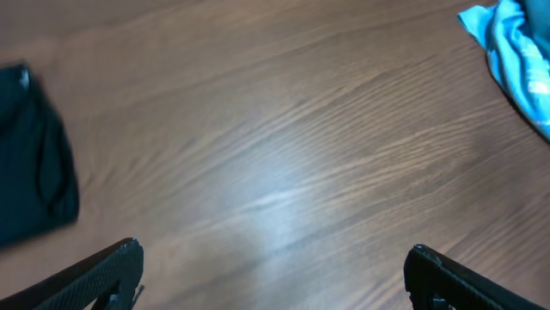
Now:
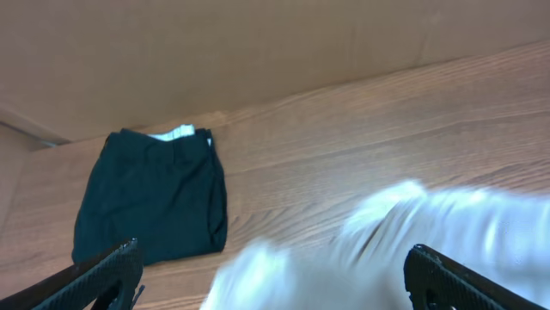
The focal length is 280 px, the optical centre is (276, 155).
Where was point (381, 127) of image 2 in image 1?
[260, 43]
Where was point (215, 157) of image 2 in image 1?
[43, 101]
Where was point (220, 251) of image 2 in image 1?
[73, 222]
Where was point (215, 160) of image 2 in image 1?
[43, 106]
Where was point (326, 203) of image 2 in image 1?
[206, 137]
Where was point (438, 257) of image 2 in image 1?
on the gripper
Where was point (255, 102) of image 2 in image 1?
[96, 23]
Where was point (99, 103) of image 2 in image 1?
out of view
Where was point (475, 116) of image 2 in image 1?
[352, 25]
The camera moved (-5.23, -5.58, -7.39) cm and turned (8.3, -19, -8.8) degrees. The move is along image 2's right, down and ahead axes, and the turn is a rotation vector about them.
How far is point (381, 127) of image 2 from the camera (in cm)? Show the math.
In image 1: (260, 43)
Lens distortion: small
Without the rotation = (260, 43) rotated by (-8.3, 19, 8.8) degrees = (368, 90)
Shift in y = 90 - 127 = -37 px
Pixels from centre = 90 - 155 = -65 px
Depth = (focal length * move down - pixels from centre * move ahead) / shift = (280 * (-5.58) - (-65) * (-7.39)) / (-37) = (-1562.4 - 480.35) / (-37) = -2042.75 / (-37) = 55.2 cm
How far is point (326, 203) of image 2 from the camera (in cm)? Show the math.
In image 1: (206, 137)
Lens distortion: small
Without the rotation = (206, 137) rotated by (-8.3, 19, 8.8) degrees = (300, 175)
Shift in y = 175 - 203 = -28 px
Pixels from centre = 175 - 155 = 20 px
Depth = (focal length * move down - pixels from centre * move ahead) / shift = (280 * (-5.58) - 20 * (-7.39)) / (-28) = (-1562.4 - (-147.8)) / (-28) = -1414.6 / (-28) = 50.5 cm
